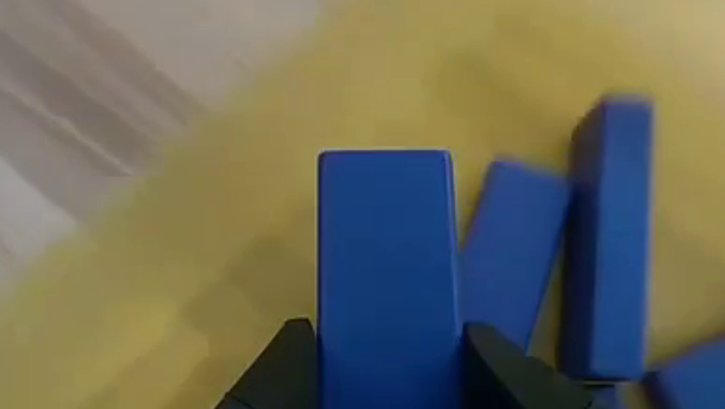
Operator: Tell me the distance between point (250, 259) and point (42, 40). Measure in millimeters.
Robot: 103 millimeters.
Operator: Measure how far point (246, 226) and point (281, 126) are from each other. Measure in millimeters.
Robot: 34 millimeters.
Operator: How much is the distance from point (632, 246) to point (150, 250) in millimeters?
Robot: 137 millimeters.
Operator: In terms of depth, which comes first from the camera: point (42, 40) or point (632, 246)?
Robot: Point (632, 246).
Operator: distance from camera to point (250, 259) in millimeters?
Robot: 184 millimeters.
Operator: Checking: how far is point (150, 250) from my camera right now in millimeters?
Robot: 184 millimeters.
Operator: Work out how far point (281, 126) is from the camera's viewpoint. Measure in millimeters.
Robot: 197 millimeters.
